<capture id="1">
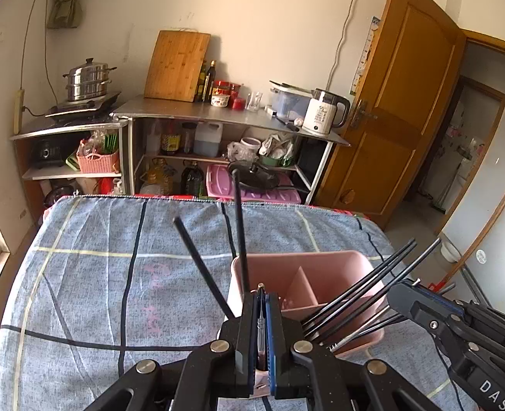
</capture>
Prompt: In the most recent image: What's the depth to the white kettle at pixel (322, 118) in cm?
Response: 109.8 cm

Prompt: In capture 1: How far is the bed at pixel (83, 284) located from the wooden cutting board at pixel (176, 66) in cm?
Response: 128.8 cm

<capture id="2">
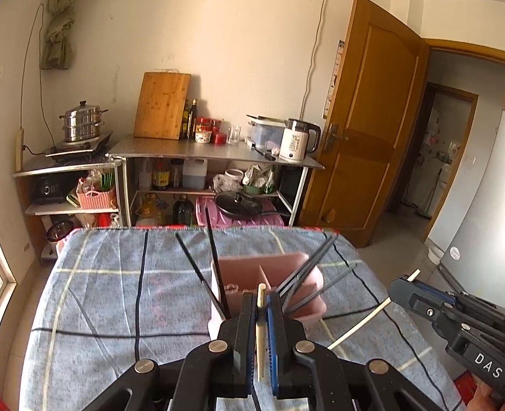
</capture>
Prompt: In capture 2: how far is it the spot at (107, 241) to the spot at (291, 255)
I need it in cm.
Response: 42.7 cm

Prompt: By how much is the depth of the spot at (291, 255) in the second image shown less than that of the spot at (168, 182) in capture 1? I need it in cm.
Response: 110.8 cm

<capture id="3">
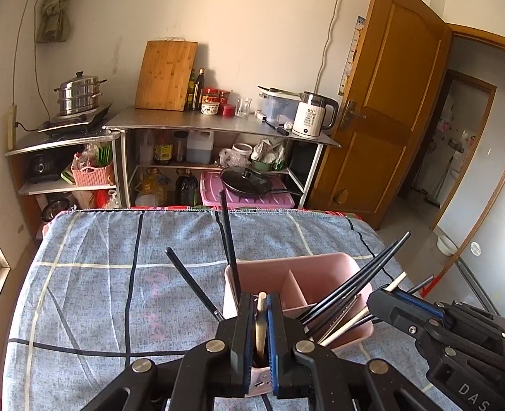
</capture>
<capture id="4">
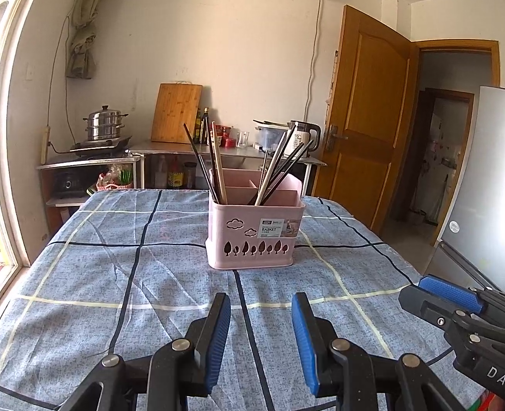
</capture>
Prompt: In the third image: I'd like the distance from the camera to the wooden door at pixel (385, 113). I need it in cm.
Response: 127.5 cm

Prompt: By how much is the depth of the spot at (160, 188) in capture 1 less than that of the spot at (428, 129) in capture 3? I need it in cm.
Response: 102.9 cm

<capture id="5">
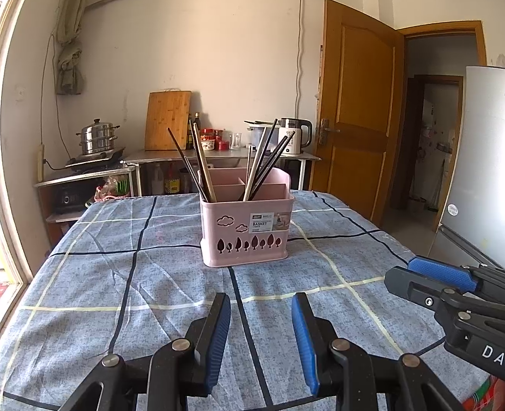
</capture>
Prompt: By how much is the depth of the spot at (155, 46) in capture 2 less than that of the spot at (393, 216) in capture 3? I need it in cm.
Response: 109.9 cm

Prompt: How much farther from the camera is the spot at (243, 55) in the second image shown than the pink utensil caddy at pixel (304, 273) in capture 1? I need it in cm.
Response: 112.9 cm

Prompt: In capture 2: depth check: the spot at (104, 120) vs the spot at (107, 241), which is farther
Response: the spot at (104, 120)

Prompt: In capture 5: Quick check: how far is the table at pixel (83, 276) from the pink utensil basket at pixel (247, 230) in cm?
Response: 28.8 cm

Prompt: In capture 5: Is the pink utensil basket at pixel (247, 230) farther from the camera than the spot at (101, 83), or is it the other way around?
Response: the spot at (101, 83)

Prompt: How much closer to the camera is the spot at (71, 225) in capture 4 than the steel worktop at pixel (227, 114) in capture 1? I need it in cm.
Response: 73.4 cm

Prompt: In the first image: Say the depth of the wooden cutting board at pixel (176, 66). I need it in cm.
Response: 115.1 cm

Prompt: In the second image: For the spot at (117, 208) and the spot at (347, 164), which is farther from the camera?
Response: the spot at (347, 164)

